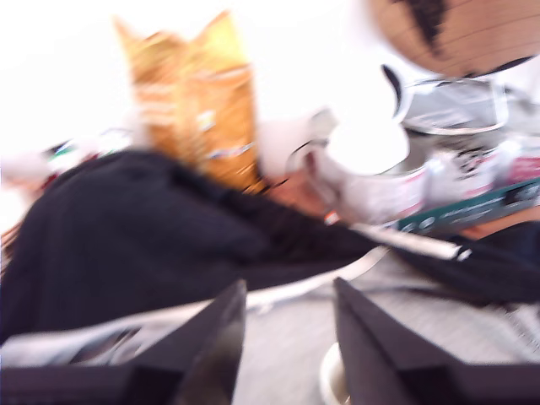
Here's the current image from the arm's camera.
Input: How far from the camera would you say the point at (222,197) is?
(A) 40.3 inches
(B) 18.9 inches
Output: B
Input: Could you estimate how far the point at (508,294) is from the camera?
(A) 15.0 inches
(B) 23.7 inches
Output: A
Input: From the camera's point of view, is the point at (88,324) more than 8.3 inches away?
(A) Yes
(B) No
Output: A
